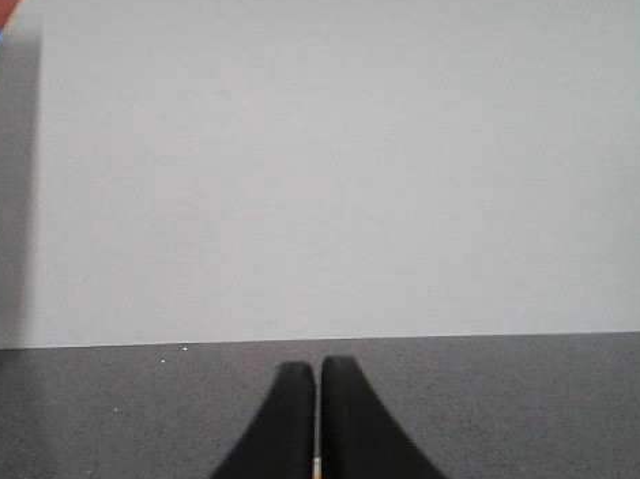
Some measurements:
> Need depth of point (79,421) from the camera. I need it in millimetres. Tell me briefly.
Approximately 516 mm.
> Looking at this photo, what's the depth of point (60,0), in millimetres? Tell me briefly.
Depth: 635 mm.
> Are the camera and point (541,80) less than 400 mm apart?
no
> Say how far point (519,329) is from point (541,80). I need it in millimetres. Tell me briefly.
Approximately 254 mm.
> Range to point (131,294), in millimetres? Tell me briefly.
690 mm or so.
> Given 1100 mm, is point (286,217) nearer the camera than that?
yes
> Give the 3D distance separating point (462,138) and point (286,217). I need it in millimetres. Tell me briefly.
Best guess: 193 mm.
